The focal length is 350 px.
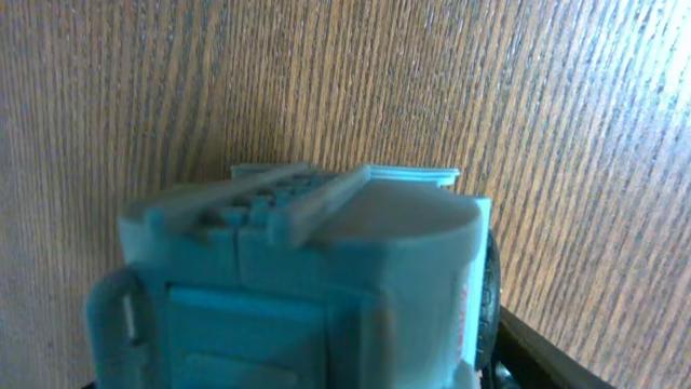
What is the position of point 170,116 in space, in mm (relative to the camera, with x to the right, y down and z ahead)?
(-54, -24, 110)

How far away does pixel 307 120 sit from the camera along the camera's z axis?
0.326ft

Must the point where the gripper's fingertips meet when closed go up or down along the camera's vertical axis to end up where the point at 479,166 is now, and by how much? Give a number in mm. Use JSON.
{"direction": "up", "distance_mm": 42}

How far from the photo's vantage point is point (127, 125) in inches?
4.52

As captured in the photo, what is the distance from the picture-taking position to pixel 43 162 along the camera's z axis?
12.6 cm

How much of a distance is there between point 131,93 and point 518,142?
0.382 ft

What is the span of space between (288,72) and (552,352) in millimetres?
90

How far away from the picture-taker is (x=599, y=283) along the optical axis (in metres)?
0.089

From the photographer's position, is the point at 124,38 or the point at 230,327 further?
the point at 124,38

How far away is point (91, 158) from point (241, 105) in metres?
0.062

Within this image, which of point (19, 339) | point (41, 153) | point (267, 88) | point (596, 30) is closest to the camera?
point (596, 30)

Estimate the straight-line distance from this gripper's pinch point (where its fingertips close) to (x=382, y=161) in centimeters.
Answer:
4.5

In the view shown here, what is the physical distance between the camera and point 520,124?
87 mm

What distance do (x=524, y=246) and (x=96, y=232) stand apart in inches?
5.58

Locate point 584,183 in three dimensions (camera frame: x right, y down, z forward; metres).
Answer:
(0.060, -0.002, 0.086)

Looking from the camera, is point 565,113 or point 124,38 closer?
point 565,113

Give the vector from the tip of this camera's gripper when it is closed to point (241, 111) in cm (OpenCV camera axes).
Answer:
(-3.0, -5.9, 0.9)

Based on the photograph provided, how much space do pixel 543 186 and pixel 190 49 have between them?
0.106 m

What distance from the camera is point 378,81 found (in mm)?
92

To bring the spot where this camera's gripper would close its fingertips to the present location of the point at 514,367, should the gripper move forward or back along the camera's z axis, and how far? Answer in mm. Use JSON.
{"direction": "back", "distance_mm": 23}

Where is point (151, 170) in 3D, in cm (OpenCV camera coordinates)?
(-6.3, -0.8, 11.6)

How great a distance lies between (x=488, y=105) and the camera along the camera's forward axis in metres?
0.087

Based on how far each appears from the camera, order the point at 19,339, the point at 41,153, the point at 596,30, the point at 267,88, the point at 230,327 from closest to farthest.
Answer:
the point at 230,327, the point at 596,30, the point at 267,88, the point at 41,153, the point at 19,339

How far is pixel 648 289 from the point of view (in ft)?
0.284

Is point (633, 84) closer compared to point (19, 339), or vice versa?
point (633, 84)

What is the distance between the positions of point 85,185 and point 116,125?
1.05 inches

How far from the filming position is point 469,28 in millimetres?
85
